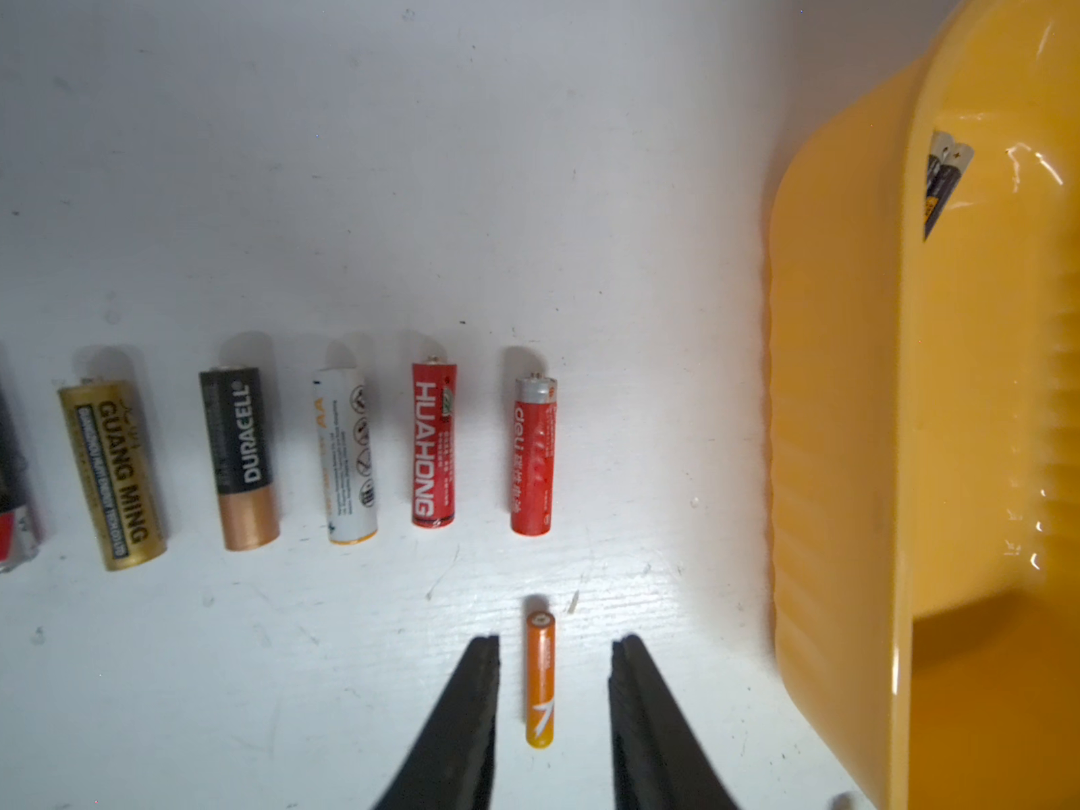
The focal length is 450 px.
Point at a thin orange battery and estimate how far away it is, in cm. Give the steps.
Pixel: (541, 676)
Endpoints: (541, 611), (541, 748)
Size in pixels = 748 - 611 = 137 px
True size ≈ 4.5 cm
Distance from the camera = focal length · true size / size in pixels = 450 · 4.5 / 137 = 14.8 cm
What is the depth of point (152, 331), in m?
0.13
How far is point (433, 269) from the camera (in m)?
0.14
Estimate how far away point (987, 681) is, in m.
0.19
